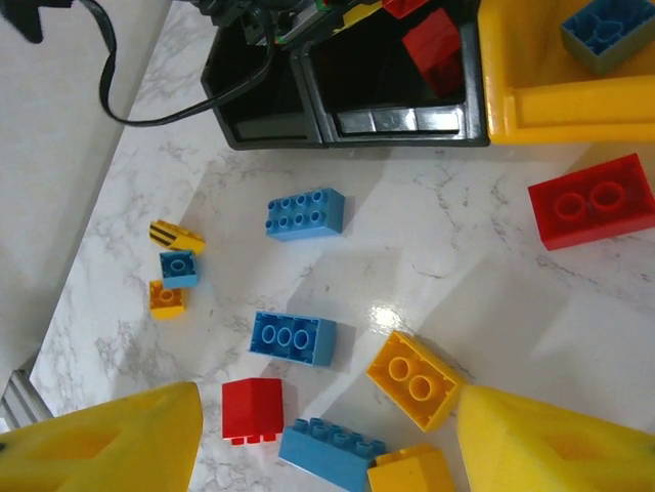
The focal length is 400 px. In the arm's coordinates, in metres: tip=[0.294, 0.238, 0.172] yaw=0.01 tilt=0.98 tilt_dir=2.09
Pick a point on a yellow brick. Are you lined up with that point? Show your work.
Yellow brick: at (415, 379)
Spot straight below the gripper: (508, 408)
Offset right in the image: about -0.042 m
Offset up in the image: about 0.014 m
Image right, in the arm's axes = (cos(yaw), sin(yaw)) = (cos(0.01), sin(0.01)) = (1.000, 0.010)
Image up, in the arm's axes = (-sin(yaw), cos(yaw)) = (-0.010, 1.000)
Move = offset right * image right + offset up * image up = -0.042 * (1.000, 0.010) + 0.014 * (-0.010, 1.000) = (-0.042, 0.014) m
Goal = tip + move = (0.294, 0.238) + (-0.042, 0.014) = (0.252, 0.252) m
Length of the move = sqrt((-0.042)^2 + 0.014^2) = 0.044 m
Lined up (within 0.02 m)? 0.044 >= 0.02, so no
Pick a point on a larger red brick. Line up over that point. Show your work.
Larger red brick: at (594, 202)
Spot straight below the gripper: (508, 408)
Offset right in the image: about 0.060 m
Offset up in the image: about 0.091 m
Image right, in the arm's axes = (cos(yaw), sin(yaw)) = (cos(0.01), sin(0.01)) = (1.000, 0.010)
Image up, in the arm's axes = (-sin(yaw), cos(yaw)) = (-0.010, 1.000)
Move = offset right * image right + offset up * image up = 0.060 * (1.000, 0.010) + 0.091 * (-0.010, 1.000) = (0.059, 0.092) m
Goal = tip + move = (0.294, 0.238) + (0.059, 0.092) = (0.353, 0.330) m
Length of the move = sqrt(0.059^2 + 0.092^2) = 0.109 m
Lined up before the move (within 0.02 m)? 0.109 >= 0.02, so no
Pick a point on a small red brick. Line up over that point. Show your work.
Small red brick: at (253, 408)
Spot straight below the gripper: (508, 408)
Offset right in the image: about -0.159 m
Offset up in the image: about 0.000 m
Image right, in the arm's axes = (cos(yaw), sin(yaw)) = (cos(0.01), sin(0.01)) = (1.000, 0.010)
Image up, in the arm's axes = (-sin(yaw), cos(yaw)) = (-0.010, 1.000)
Move = offset right * image right + offset up * image up = -0.159 * (1.000, 0.010) + 0.000 * (-0.010, 1.000) = (-0.159, -0.002) m
Goal = tip + move = (0.294, 0.238) + (-0.159, -0.002) = (0.135, 0.236) m
Length of the move = sqrt((-0.159)^2 + (-0.002)^2) = 0.159 m
Lined up before the move (within 0.02 m)? 0.159 >= 0.02, so no
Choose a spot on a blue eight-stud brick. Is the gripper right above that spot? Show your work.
Blue eight-stud brick: at (304, 213)
Spot straight below the gripper: (508, 408)
Offset right in the image: about -0.124 m
Offset up in the image: about 0.140 m
Image right, in the arm's axes = (cos(yaw), sin(yaw)) = (cos(0.01), sin(0.01)) = (1.000, 0.010)
Image up, in the arm's axes = (-sin(yaw), cos(yaw)) = (-0.010, 1.000)
Move = offset right * image right + offset up * image up = -0.124 * (1.000, 0.010) + 0.140 * (-0.010, 1.000) = (-0.125, 0.139) m
Goal = tip + move = (0.294, 0.238) + (-0.125, 0.139) = (0.169, 0.377) m
Length of the move = sqrt((-0.125)^2 + 0.139^2) = 0.187 m
Lined up (within 0.02 m)? 0.187 >= 0.02, so no
